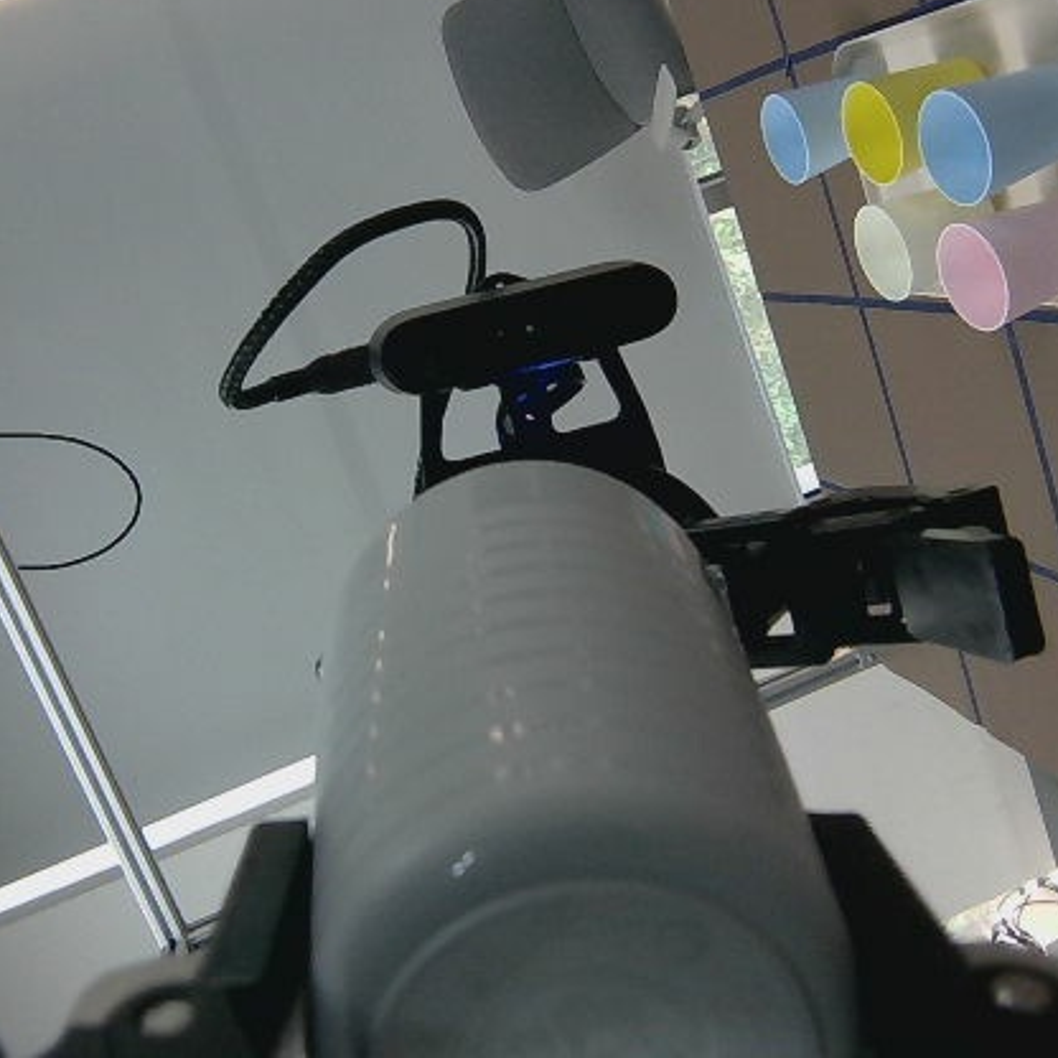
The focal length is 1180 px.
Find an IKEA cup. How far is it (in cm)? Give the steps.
Position in the image: (988, 130)
Endpoints: (992, 79), (1018, 178)
Apparent size = sqrt((1018 - 992)**2 + (178 - 79)**2) = 102 px
Real size ~ 6.4 cm
Distance from the camera = focal length * real size / apparent size = 1180 * 6.4 / 102 = 74.0 cm
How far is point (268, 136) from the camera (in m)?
2.339
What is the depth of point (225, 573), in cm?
250.9
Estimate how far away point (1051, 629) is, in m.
1.035
